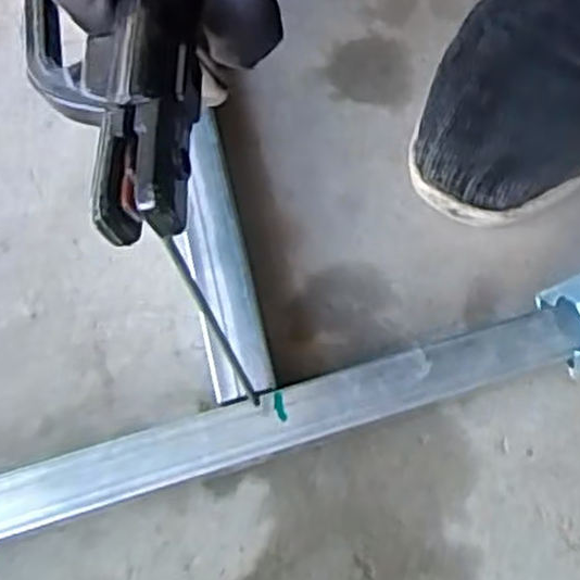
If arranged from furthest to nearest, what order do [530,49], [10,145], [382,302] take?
[10,145], [382,302], [530,49]

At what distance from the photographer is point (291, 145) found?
1.364 feet

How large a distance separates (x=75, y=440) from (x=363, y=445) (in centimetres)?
12.9

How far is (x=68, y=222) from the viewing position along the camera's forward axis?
16.63 inches

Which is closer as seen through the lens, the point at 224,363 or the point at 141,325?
the point at 224,363

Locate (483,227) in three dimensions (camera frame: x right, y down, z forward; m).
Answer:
(0.096, -0.031, 0.390)

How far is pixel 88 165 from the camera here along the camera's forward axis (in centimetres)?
43.0

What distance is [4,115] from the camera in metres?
0.440

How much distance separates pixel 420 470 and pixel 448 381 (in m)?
0.046

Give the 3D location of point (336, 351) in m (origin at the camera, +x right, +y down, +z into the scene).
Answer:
(0.023, 0.028, 0.391)

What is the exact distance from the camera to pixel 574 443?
14.62 inches

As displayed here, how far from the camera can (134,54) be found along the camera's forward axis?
0.272 metres

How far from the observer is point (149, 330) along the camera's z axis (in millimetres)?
405

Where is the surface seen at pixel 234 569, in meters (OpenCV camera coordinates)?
(-0.021, 0.118, 0.380)

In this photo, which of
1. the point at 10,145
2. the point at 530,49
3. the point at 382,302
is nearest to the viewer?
the point at 530,49

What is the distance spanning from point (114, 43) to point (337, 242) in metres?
0.160

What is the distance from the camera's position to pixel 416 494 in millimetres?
374

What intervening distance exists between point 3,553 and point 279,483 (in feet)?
0.392

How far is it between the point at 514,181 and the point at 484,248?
0.038m

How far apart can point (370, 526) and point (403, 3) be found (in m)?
0.270

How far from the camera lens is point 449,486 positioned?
1.221 feet

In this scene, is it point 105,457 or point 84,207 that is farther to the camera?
point 84,207
